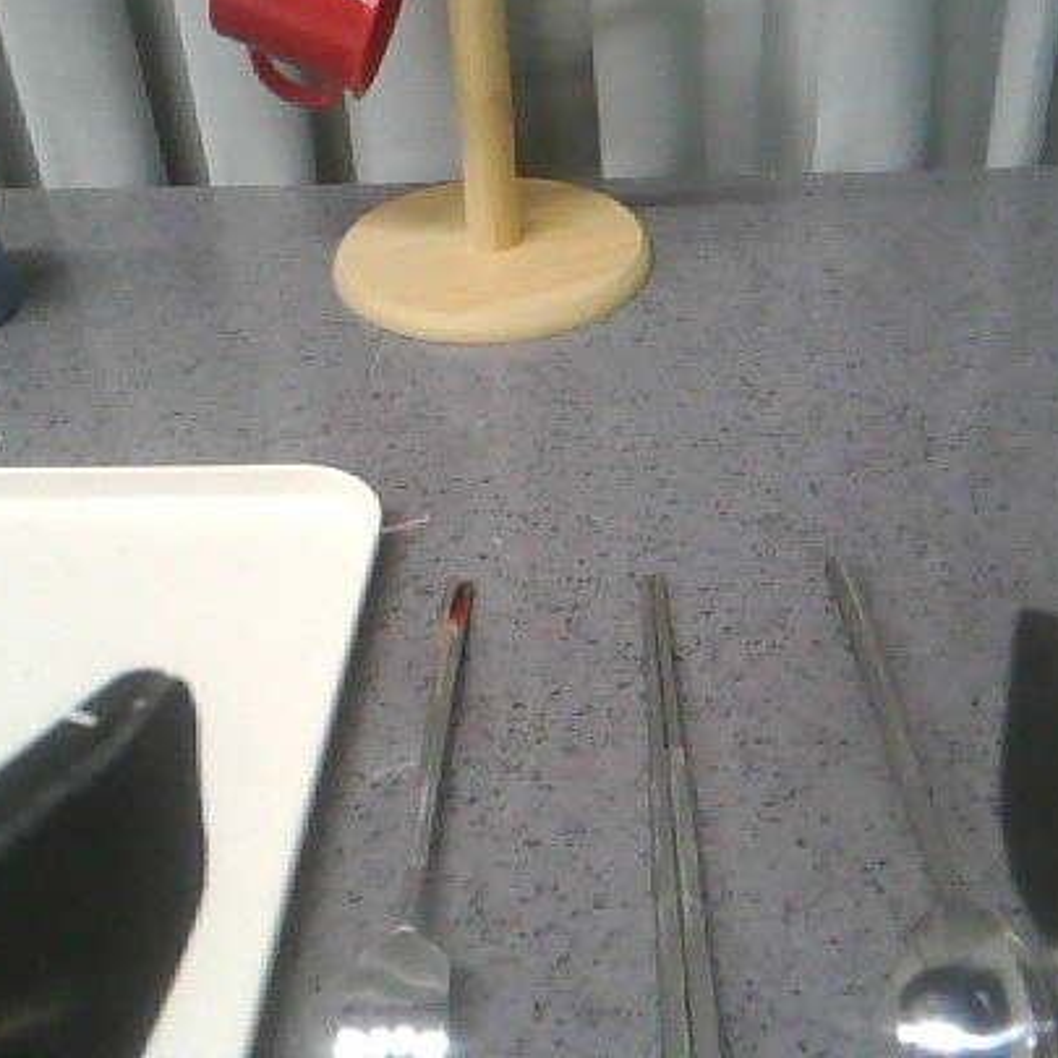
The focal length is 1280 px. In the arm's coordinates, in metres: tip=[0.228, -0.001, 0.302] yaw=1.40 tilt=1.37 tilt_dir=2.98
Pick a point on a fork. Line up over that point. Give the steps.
Fork: pixel (432, 800)
Spot straight below the gripper: below the picture
Offset right in the picture: about -0.061 m
Offset up in the picture: about 0.156 m
Picture right, in the arm's axes = (cos(yaw), sin(yaw)) = (cos(1.40), sin(1.40)) = (0.170, 0.985)
Picture up, in the arm's axes = (-sin(yaw), cos(yaw)) = (-0.985, 0.170)
Move = offset right * picture right + offset up * picture up = -0.061 * (0.170, 0.985) + 0.156 * (-0.985, 0.170) = (-0.164, -0.034) m
Target = tip + move = (0.228, -0.001) + (-0.164, -0.034) = (0.064, -0.035) m
Length of the move = sqrt((-0.164)^2 + (-0.034)^2) = 0.167 m
Lined up before the move (within 0.02 m)? 0.167 >= 0.02, so no
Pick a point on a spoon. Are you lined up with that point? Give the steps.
Spoon: pixel (962, 988)
Spot straight below the gripper: below the picture
Offset right in the picture: about 0.067 m
Offset up in the picture: about 0.100 m
Picture right, in the arm's axes = (cos(yaw), sin(yaw)) = (cos(1.40), sin(1.40)) = (0.170, 0.985)
Picture up, in the arm's axes = (-sin(yaw), cos(yaw)) = (-0.985, 0.170)
Move = offset right * picture right + offset up * picture up = 0.067 * (0.170, 0.985) + 0.100 * (-0.985, 0.170) = (-0.087, 0.083) m
Target = tip + move = (0.228, -0.001) + (-0.087, 0.083) = (0.141, 0.082) m
Length of the move = sqrt((-0.087)^2 + 0.083^2) = 0.120 m
Lined up (within 0.02 m)? 0.120 >= 0.02, so no
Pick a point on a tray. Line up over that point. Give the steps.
Tray: pixel (43, 589)
Spot straight below the gripper: below the picture
Offset right in the picture: about -0.198 m
Offset up in the picture: about 0.245 m
Picture right, in the arm's axes = (cos(yaw), sin(yaw)) = (cos(1.40), sin(1.40)) = (0.170, 0.985)
Picture up, in the arm's axes = (-sin(yaw), cos(yaw)) = (-0.985, 0.170)
Move = offset right * picture right + offset up * picture up = -0.198 * (0.170, 0.985) + 0.245 * (-0.985, 0.170) = (-0.275, -0.153) m
Target = tip + move = (0.228, -0.001) + (-0.275, -0.153) = (-0.047, -0.154) m
Length of the move = sqrt((-0.275)^2 + (-0.153)^2) = 0.315 m
Lined up before the move (within 0.02 m)? 0.315 >= 0.02, so no
